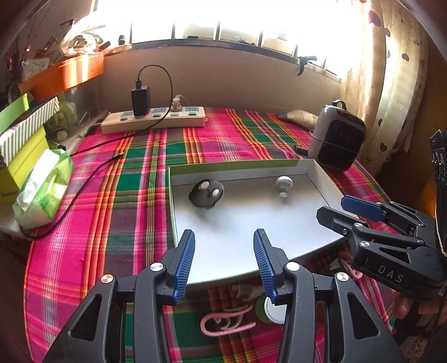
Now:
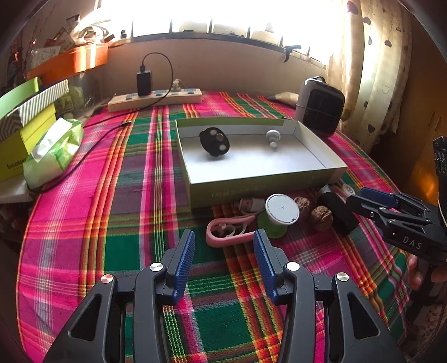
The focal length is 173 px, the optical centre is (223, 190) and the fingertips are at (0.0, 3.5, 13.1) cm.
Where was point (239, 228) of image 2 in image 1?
[234, 319]
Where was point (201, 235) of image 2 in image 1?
[195, 325]
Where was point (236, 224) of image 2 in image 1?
[232, 317]
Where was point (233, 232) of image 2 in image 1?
[228, 324]
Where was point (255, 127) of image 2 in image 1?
[264, 170]
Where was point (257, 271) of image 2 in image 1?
[249, 353]
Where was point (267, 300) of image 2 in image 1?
out of view
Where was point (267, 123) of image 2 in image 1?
[278, 164]
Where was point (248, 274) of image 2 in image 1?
[239, 356]
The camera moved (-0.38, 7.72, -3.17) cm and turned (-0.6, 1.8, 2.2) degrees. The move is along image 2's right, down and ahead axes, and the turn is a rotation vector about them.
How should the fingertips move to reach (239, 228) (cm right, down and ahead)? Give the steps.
Same point in image 1: (234, 319)
Lens distortion: too large to triangulate
Depth ~ 15.4 cm
Right of the camera = (x - centre x) * depth / focal length = (239 - 223) * 15.4 / 173 = 1.4 cm
Down from the camera = (y - centre y) * depth / focal length = (228 - 190) * 15.4 / 173 = 3.4 cm
From the fingertips = (right, down, depth) - fingertips = (1.4, 3.4, 15.4) - (0.0, 3.5, 13.1) = (1.4, -0.1, 2.3) cm
Is that point where the fingertips would close? no
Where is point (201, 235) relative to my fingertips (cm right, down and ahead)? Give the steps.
Same point in image 1: (195, 325)
Lens distortion: too large to triangulate
Depth ~ 15.5 cm
Right of the camera ~ -2.0 cm
Down from the camera ~ 4.2 cm
From the fingertips = (right, down, depth) - fingertips = (-2.0, 4.2, 15.5) - (0.0, 3.5, 13.1) = (-2.0, 0.7, 2.4) cm
Is that point where the fingertips would close? no
